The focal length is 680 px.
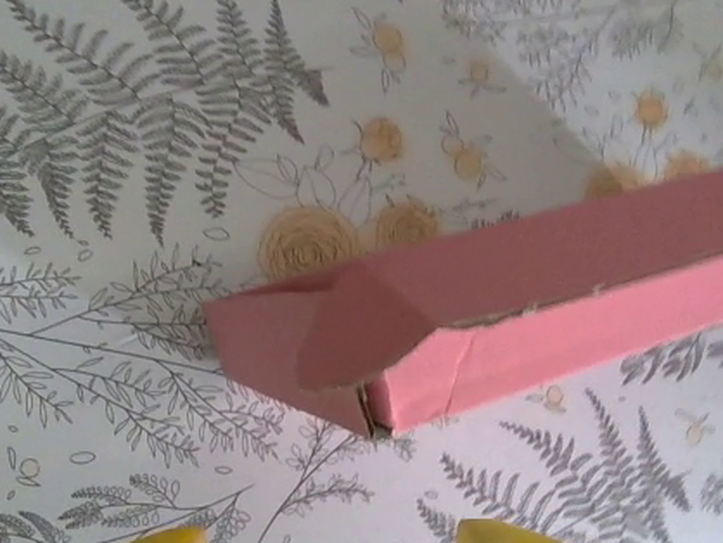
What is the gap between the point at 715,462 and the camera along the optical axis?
0.303 m

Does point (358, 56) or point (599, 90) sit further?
point (599, 90)

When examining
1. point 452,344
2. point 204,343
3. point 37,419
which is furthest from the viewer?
point 204,343

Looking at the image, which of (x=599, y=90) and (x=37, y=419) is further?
(x=599, y=90)

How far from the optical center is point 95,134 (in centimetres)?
23.7

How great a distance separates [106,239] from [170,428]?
0.069 metres

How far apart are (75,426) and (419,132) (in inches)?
6.84

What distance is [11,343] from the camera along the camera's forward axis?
0.214 metres

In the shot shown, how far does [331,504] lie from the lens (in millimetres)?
241

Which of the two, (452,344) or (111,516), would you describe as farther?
(111,516)

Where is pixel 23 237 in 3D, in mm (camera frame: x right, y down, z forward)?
(-115, -11, 222)

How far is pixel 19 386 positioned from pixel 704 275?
199mm

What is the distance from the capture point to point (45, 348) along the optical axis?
21.8cm

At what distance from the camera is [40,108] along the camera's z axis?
23.2 cm

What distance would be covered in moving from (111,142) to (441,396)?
0.174 meters

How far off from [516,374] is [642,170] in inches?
9.08

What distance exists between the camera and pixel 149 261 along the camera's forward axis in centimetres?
23.5

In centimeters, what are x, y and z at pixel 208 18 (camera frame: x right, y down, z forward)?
(-5.9, -9.7, 26.0)

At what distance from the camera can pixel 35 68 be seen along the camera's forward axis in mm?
234

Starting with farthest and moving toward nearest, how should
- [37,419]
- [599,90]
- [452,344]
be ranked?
1. [599,90]
2. [37,419]
3. [452,344]

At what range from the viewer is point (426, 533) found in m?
0.251

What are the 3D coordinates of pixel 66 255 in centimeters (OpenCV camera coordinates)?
(-10.1, -0.6, 22.6)

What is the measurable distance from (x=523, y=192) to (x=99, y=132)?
0.566 feet
